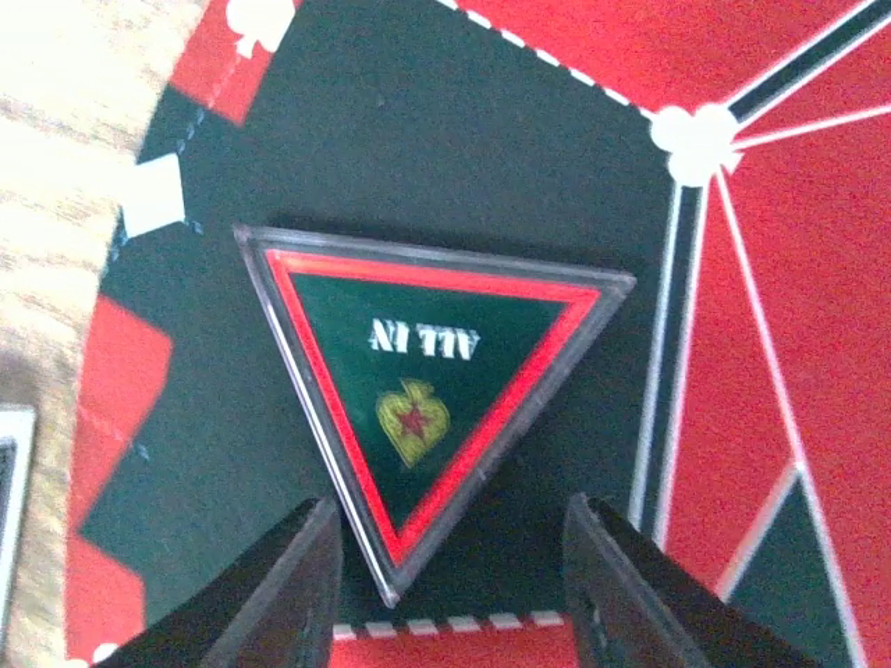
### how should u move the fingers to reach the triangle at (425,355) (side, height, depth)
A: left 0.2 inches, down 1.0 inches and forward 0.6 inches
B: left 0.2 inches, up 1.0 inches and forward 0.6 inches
B: left 0.2 inches, up 1.0 inches and forward 0.6 inches

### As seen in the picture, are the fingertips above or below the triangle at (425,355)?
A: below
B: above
A: below

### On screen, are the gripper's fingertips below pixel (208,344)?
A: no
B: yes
B: yes

